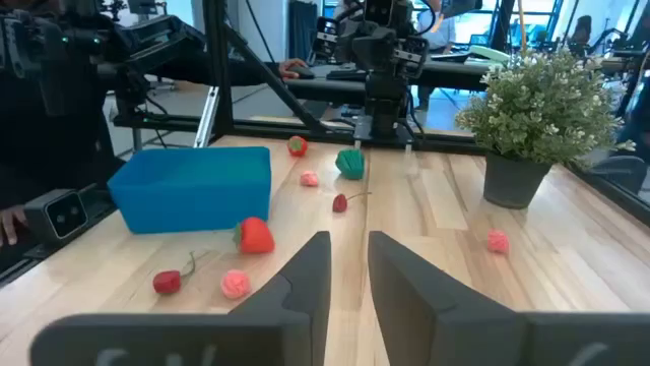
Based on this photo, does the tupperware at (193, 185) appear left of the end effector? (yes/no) Yes
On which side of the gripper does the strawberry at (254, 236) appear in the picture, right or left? Left
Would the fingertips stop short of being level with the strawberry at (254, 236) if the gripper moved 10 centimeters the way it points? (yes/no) Yes
